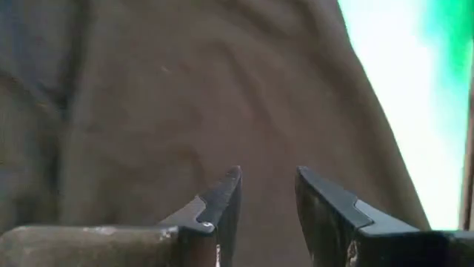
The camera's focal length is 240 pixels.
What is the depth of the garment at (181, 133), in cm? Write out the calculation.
Physical size ≈ 23.7 cm
Edges: (47, 133), (392, 133)
Apparent size = 392 - 47 = 345 px
Depth = focal length * physical size / apparent size = 240 * 23.7 / 345 = 16.5 cm
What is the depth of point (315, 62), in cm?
17.2
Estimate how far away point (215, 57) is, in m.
0.17
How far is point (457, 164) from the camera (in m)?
0.19
